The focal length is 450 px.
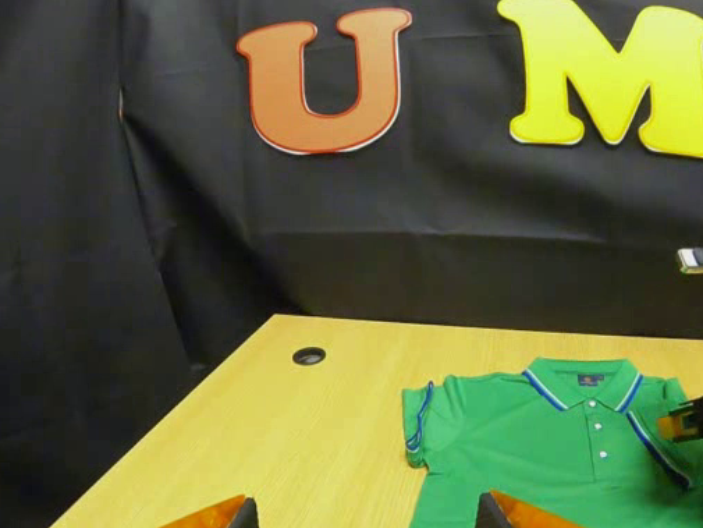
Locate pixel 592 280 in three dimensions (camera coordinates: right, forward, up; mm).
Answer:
(375, 624, -19)

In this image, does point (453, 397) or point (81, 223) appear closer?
point (453, 397)

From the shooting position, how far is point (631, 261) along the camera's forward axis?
1.932ft

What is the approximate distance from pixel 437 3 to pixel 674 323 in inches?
27.45

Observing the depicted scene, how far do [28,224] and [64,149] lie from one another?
160 millimetres

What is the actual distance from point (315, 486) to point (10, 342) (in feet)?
1.950

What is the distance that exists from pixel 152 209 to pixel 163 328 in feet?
0.882

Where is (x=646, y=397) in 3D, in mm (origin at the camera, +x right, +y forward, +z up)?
(391, 469, -187)

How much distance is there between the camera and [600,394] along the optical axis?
492 mm

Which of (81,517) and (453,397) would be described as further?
(453,397)

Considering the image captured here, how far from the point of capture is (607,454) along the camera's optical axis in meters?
0.387

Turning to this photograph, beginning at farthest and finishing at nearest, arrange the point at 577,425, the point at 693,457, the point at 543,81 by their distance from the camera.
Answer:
1. the point at 543,81
2. the point at 577,425
3. the point at 693,457

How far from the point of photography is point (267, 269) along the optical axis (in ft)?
2.659

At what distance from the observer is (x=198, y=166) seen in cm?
75.5

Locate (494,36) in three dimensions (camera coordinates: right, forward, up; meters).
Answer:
(0.207, 0.573, 0.401)

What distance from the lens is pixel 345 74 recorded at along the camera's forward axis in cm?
66.8

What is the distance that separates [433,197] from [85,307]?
2.103ft

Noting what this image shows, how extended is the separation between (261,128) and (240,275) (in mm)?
314

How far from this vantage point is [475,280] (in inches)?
27.38

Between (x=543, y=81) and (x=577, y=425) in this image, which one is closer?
(x=577, y=425)

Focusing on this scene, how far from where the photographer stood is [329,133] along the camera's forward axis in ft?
2.301

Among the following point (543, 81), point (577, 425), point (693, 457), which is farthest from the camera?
point (543, 81)

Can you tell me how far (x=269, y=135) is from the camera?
73.7cm
